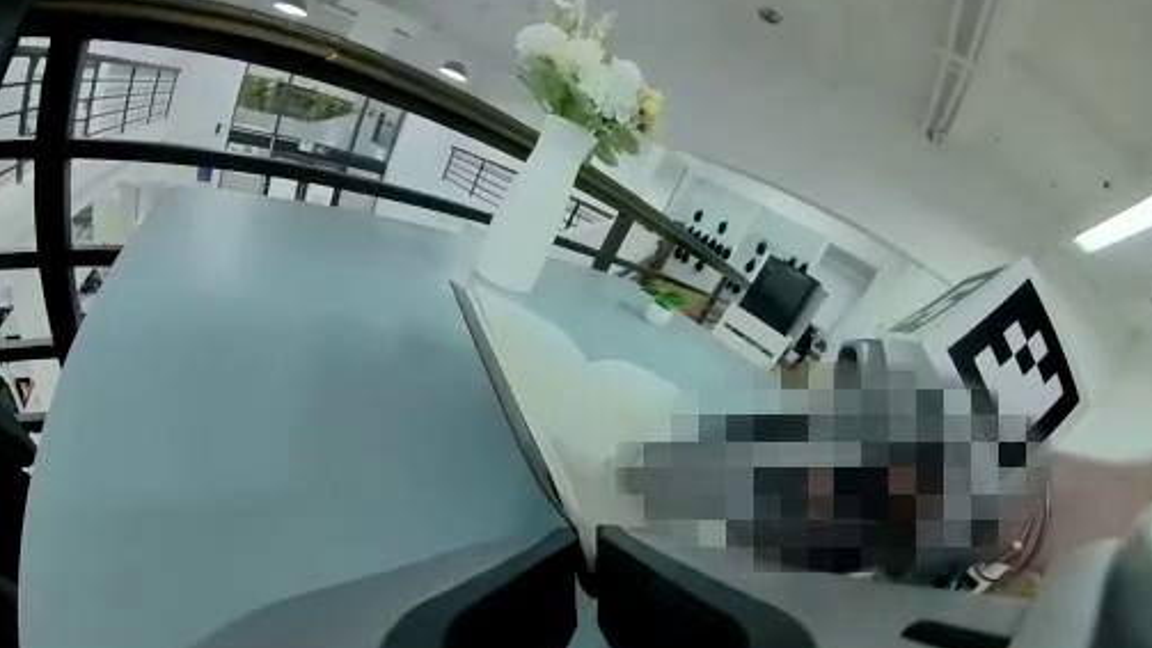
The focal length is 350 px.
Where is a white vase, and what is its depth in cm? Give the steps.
Location: (525, 216)
Endpoints: (507, 192), (563, 218)
Apparent size = sqrt((563 - 507)^2 + (218 - 192)^2) = 62 px
Actual size: about 8.3 cm
Distance = focal length * actual size / apparent size = 350 * 8.3 / 62 = 46.9 cm
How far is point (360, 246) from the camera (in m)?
0.36
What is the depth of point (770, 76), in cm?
301.0
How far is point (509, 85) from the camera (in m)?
4.76
